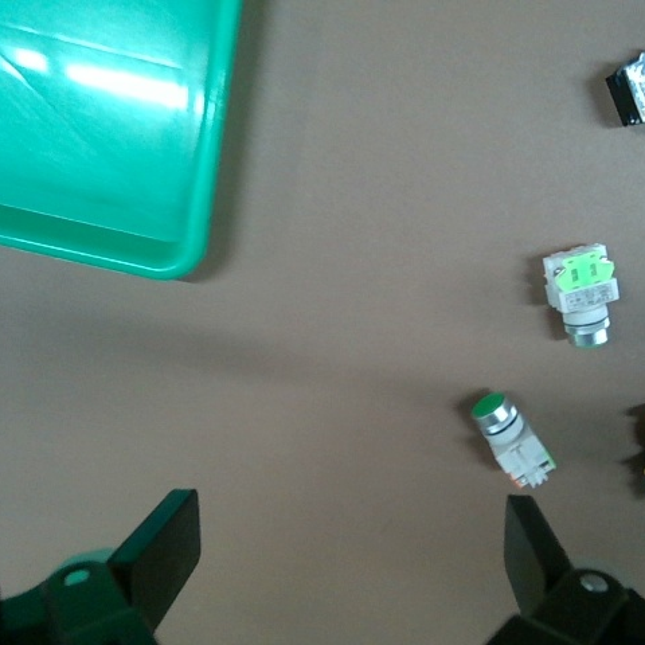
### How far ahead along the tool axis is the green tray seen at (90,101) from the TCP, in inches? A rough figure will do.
7

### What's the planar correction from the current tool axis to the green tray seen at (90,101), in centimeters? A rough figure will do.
17 left, 19 up

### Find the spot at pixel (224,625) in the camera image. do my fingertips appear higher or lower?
higher

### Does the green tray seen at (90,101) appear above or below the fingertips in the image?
above

